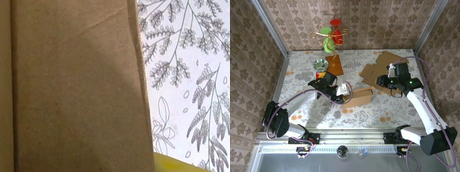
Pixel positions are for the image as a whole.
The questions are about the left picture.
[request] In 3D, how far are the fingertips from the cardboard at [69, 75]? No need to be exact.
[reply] roughly 0.04 meters
